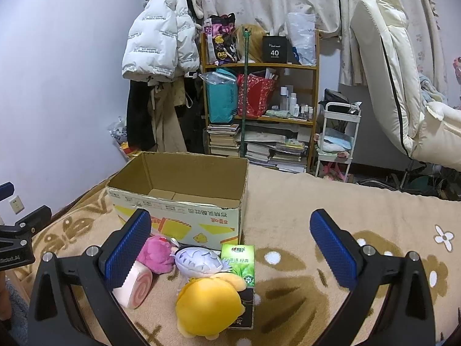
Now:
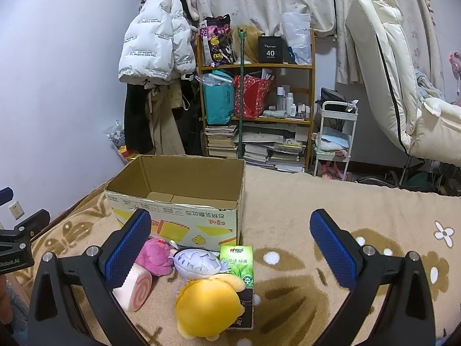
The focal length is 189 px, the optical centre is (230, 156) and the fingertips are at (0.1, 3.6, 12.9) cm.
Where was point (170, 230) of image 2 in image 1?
[172, 227]
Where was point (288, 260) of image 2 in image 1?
[289, 261]
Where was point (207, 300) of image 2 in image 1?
[207, 299]
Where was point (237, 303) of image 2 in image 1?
[238, 303]
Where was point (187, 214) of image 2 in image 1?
[189, 212]
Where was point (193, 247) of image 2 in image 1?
[194, 245]
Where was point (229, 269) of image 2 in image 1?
[230, 268]
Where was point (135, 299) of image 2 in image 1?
[135, 296]
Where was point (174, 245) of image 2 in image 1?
[175, 243]
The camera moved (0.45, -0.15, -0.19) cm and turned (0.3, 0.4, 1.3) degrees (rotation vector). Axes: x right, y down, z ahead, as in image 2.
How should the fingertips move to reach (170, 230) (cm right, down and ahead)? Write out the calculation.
Same point in image 1: (172, 227)
Lens distortion: small
Corrected for the turn = (172, 227) rotated by (-0.3, -0.4, -1.3) degrees = (172, 230)
Parallax in x = 172 - 170 = 2 px, too small to triangulate
Depth ~ 29.5 cm
Right of the camera ~ -10.2 cm
Down from the camera ~ 12.7 cm
Offset = (right, down, depth) - fingertips = (-10.2, 12.7, 29.5) - (0.1, 3.6, 12.9) = (-10.3, 9.1, 16.6) cm
Would closing now pinch that exact spot? no
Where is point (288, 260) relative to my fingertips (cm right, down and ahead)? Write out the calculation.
Same point in image 1: (289, 261)
Lens distortion: too large to triangulate
Depth ~ 27.8 cm
Right of the camera ~ 9.9 cm
Down from the camera ~ 17.9 cm
Offset = (right, down, depth) - fingertips = (9.9, 17.9, 27.8) - (0.1, 3.6, 12.9) = (9.8, 14.3, 14.9) cm
Would closing now pinch that exact spot? no
